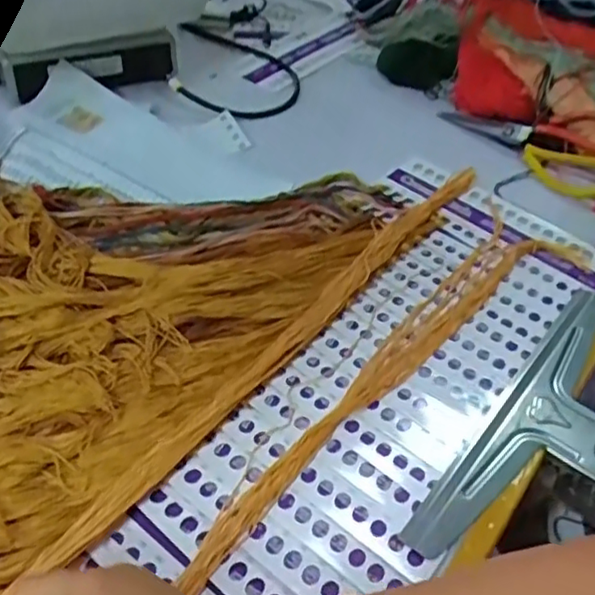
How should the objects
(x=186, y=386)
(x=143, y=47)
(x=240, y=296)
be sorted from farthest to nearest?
1. (x=143, y=47)
2. (x=240, y=296)
3. (x=186, y=386)

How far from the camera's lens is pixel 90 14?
72.8 cm

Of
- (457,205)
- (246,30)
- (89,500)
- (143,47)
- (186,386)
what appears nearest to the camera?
(89,500)

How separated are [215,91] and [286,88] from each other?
8.9cm

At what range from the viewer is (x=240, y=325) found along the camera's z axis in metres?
0.475

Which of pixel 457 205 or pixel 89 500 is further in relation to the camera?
pixel 457 205

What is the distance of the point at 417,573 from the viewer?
37.3 cm

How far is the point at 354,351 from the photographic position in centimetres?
48.7

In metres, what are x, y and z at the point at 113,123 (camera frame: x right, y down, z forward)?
(-0.191, -0.181, 0.663)

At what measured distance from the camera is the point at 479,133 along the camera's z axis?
728 mm

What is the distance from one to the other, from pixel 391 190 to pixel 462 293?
0.470ft

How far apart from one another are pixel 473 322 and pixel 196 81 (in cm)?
48.2

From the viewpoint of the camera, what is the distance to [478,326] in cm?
51.4

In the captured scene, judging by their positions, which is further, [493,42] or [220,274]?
[493,42]

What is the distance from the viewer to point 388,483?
16.18 inches

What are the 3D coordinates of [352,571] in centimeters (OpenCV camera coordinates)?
(3.2, 15.8, 36.8)

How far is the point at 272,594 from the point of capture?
355 mm

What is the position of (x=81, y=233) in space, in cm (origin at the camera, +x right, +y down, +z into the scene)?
(-18.3, -5.4, 53.9)

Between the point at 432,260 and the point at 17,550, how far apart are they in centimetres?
38.7

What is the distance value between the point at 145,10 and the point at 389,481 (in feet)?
1.884

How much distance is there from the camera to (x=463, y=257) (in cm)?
57.6

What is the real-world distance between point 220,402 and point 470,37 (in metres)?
0.577

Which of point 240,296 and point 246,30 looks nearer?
point 240,296
